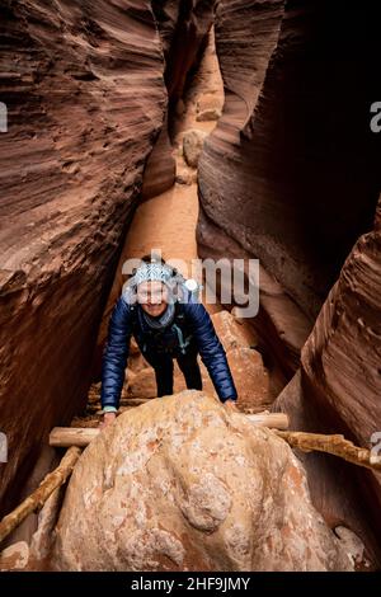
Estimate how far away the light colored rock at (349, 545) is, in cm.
223.2
